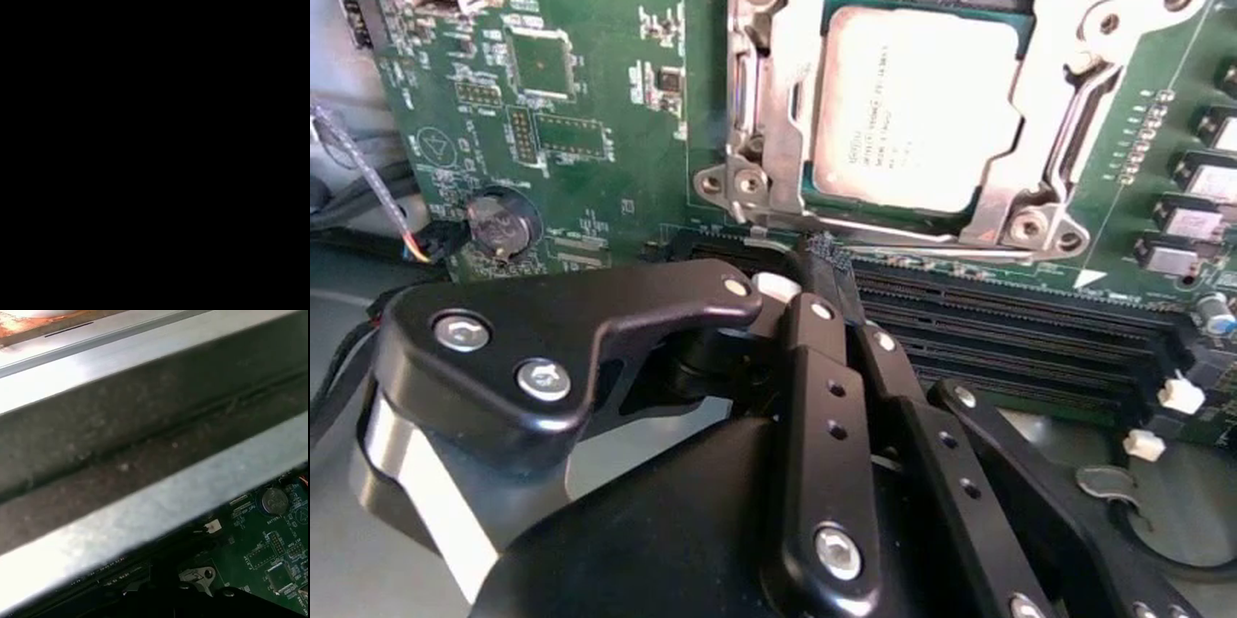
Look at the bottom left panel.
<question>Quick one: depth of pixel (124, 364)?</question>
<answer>I'd estimate 223 millimeters.</answer>
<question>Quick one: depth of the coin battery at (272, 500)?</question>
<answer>I'd estimate 183 millimeters.</answer>
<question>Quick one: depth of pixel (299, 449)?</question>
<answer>I'd estimate 31 millimeters.</answer>
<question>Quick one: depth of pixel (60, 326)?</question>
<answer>I'd estimate 217 millimeters.</answer>
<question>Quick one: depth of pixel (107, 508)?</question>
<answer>I'd estimate 26 millimeters.</answer>
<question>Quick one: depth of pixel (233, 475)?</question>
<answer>I'd estimate 29 millimeters.</answer>
